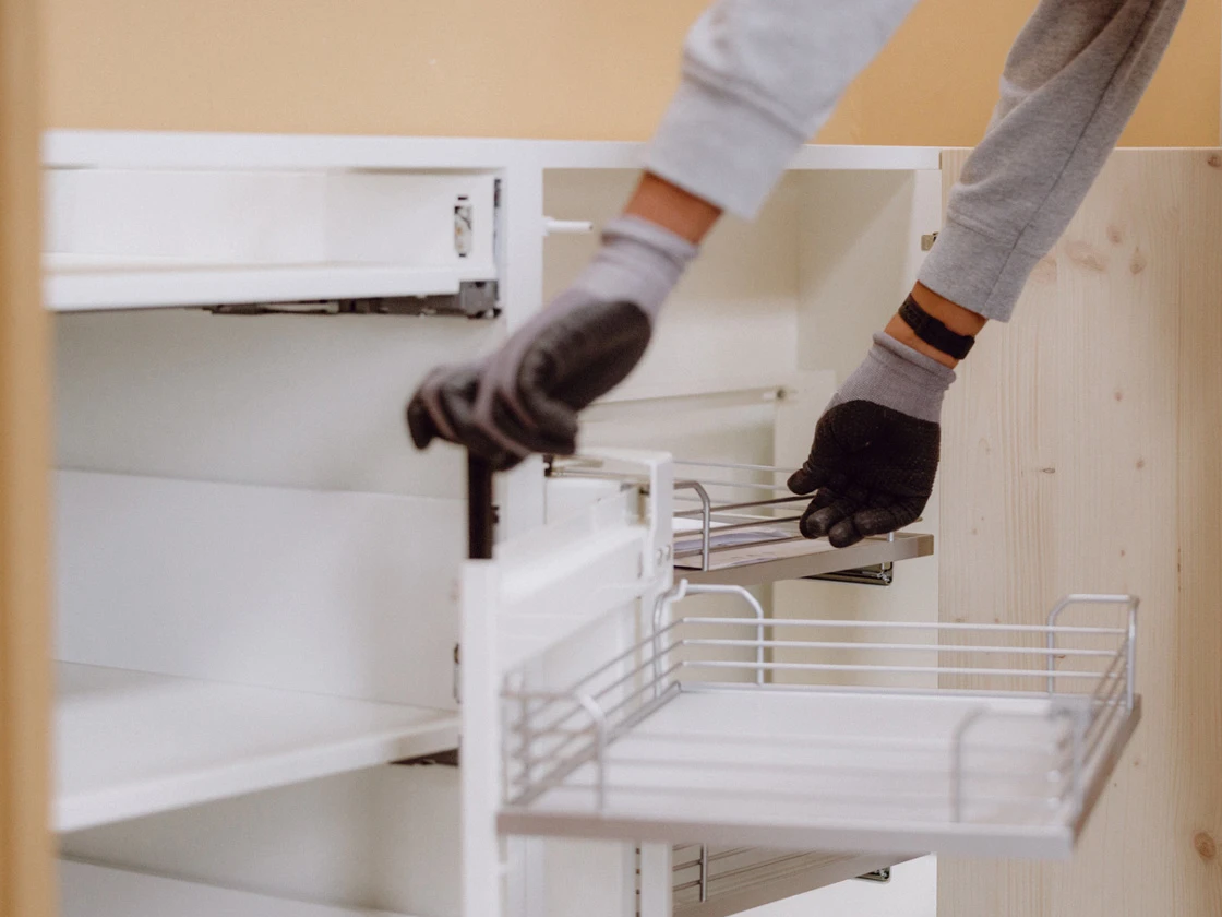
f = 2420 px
Verify: point column 922, row 356 has smaller depth from the camera than the white wire basket at pixel column 834, row 740. Reply YES or NO.
=> NO
What's the camera's distance to the gray knit glove at pixel column 555, row 354? No need to be exact.
=> The gray knit glove at pixel column 555, row 354 sits about 1.4m away.
How much distance separates the camera from point column 73, row 592? No need to be exact.
=> I'd estimate 2.0m.
The gray knit glove at pixel column 555, row 354 from point column 73, row 592, distance? No need to be exact.
=> 0.7m
Please tell me whether point column 357, row 444 or point column 11, row 543 is farther from the camera.
=> Point column 357, row 444.
